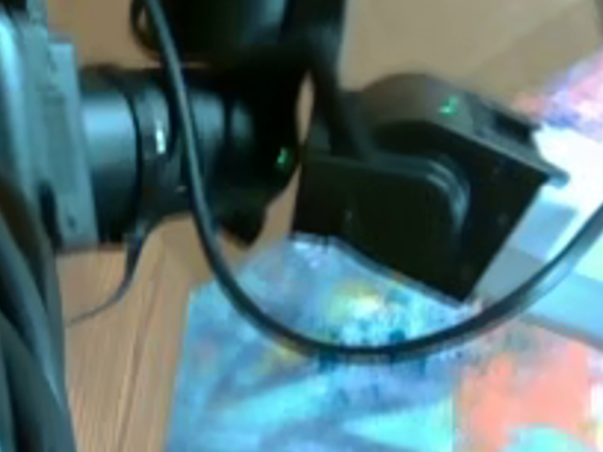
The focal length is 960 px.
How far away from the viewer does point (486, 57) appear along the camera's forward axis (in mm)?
891

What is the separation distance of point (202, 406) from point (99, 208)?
2.651 feet

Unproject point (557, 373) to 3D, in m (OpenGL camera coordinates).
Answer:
(0.260, -0.158, -1.067)

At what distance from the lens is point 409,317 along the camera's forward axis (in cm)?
104.2

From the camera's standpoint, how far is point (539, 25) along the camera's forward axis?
0.881 meters

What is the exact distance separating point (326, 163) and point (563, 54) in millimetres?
607

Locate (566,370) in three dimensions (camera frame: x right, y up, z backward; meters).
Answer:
(0.268, -0.154, -1.064)

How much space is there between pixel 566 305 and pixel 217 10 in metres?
0.160

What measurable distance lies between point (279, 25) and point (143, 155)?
0.066 meters

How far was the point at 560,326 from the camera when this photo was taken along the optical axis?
37.0 centimetres

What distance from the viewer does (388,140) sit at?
339 mm

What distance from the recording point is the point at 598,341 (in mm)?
373

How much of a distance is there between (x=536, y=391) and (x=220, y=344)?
0.337 meters

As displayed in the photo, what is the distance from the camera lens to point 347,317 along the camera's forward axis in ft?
3.423

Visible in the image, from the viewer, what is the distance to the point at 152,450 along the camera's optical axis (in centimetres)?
73.2

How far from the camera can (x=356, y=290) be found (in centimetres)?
102.8

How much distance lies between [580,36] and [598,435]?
452 mm

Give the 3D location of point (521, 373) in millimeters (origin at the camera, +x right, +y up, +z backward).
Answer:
(225, -158, -1067)
